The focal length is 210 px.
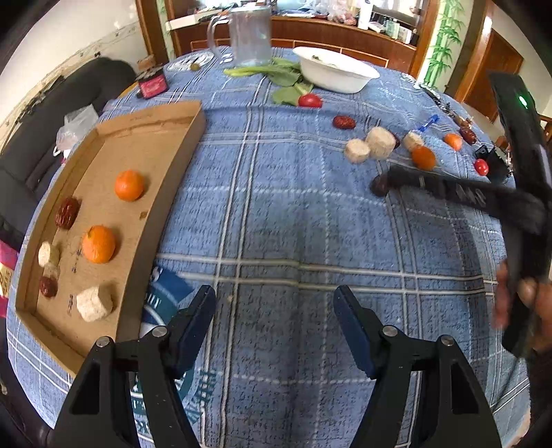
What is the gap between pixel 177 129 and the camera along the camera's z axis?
0.772 ft

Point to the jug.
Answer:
(250, 37)

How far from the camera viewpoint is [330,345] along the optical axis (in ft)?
0.433

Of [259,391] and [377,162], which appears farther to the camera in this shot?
[377,162]

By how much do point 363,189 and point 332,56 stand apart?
0.313 meters

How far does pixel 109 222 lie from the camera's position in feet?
0.563

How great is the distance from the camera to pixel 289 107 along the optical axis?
23.7 cm

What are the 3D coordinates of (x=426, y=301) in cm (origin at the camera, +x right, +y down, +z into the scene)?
(13.2, 6.1, 14.3)

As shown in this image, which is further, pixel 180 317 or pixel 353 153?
pixel 353 153

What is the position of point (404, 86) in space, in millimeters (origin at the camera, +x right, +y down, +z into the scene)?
(307, -345, 341)

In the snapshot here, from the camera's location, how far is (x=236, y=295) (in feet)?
0.487

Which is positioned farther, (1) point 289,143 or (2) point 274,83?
(2) point 274,83

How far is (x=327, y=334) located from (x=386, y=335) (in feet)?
0.245

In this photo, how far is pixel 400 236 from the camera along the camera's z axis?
171 millimetres

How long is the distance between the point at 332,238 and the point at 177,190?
0.501 feet

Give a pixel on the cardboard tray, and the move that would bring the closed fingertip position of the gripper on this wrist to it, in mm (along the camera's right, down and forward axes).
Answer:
[161,214], offset (-96, -50, 32)

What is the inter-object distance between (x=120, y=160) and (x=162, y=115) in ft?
0.269

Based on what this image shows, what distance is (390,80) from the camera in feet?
1.132

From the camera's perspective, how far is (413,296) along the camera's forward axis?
14.6cm

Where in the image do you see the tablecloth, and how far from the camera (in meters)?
[276,206], 0.183 meters
